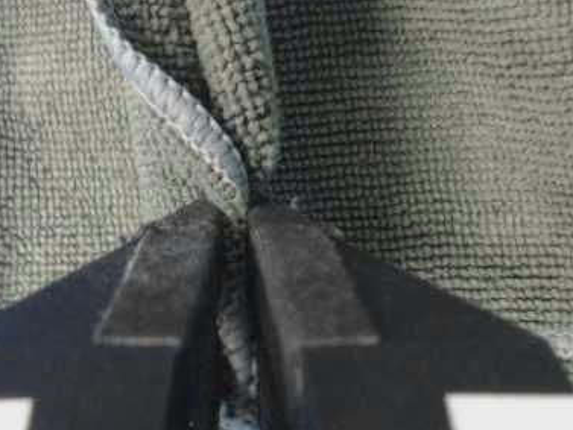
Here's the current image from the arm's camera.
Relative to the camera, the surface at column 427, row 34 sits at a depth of 18.9 cm.
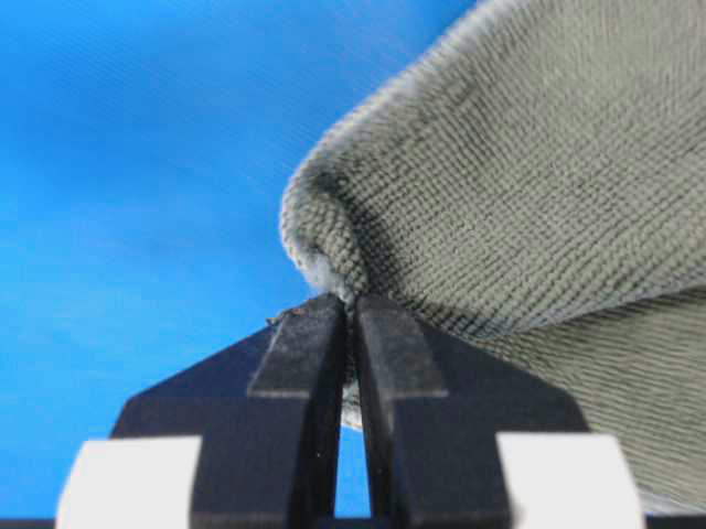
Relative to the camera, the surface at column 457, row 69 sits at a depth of 17.0 cm.
